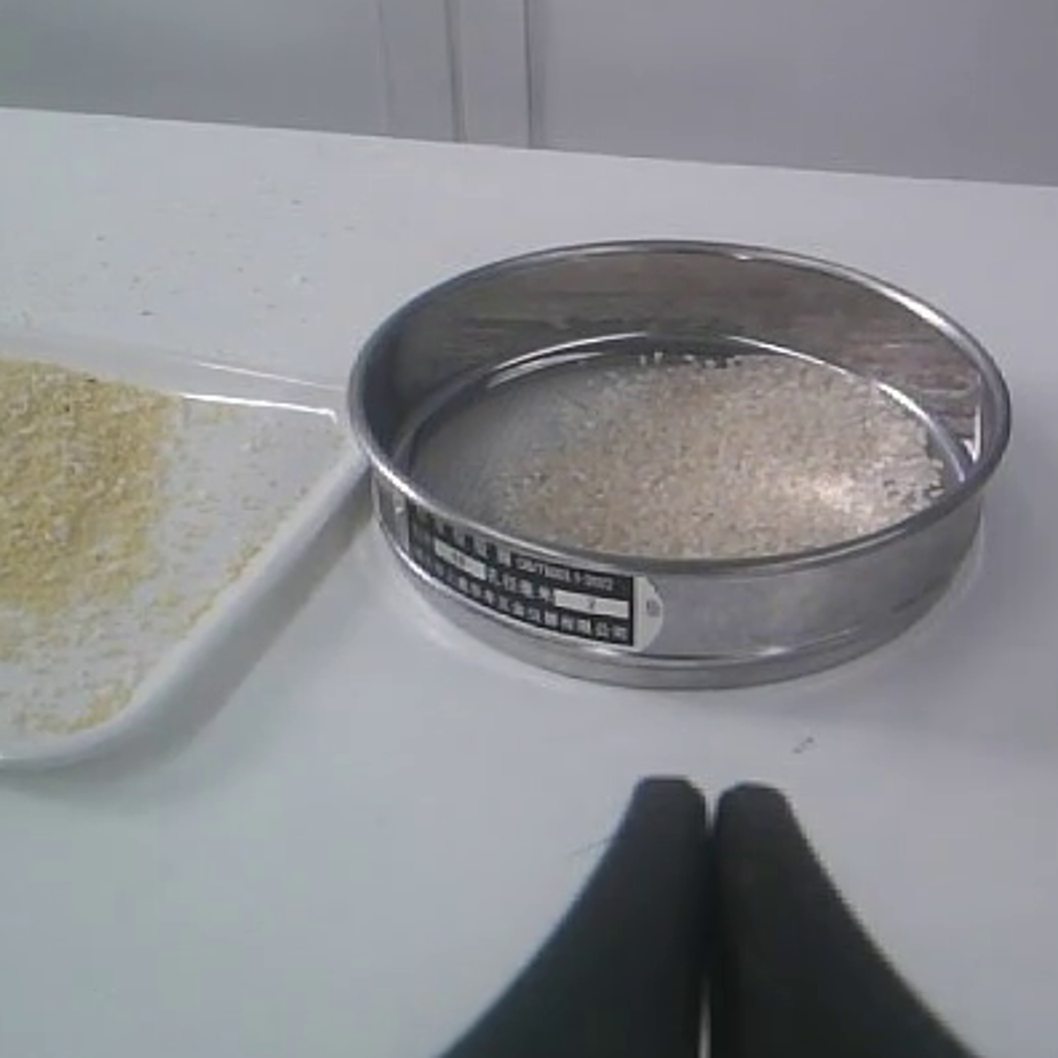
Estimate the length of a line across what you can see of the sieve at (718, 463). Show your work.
Actual size ≈ 17.8 cm
Edge pixels: (370, 463), (997, 463)
Size in the image = 997 - 370 = 627 px
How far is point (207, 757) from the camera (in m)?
0.338
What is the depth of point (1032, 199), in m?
0.666
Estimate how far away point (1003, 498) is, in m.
0.450
